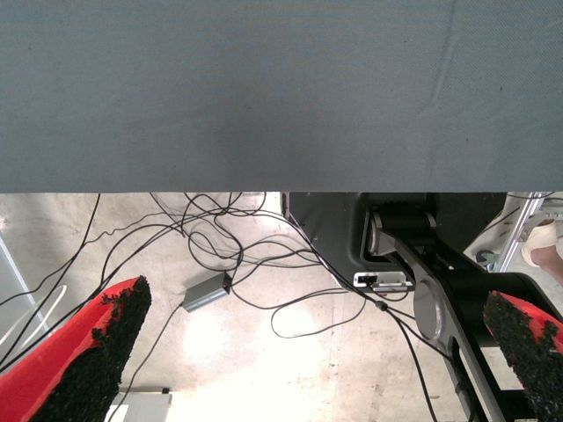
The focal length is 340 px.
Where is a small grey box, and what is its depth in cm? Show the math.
Position in the image: (207, 293)
Opposite edges: (180, 305), (231, 279)
Apparent span = √((231 − 180)² + (305 − 279)²) = 57 px
Real span ≈ 23.4 cm
Distance = focal length × real span ÷ apparent span = 340 × 23.4 ÷ 57 = 139.6 cm
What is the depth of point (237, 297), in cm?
154.3
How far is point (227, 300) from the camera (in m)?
1.548
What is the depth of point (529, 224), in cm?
123.8
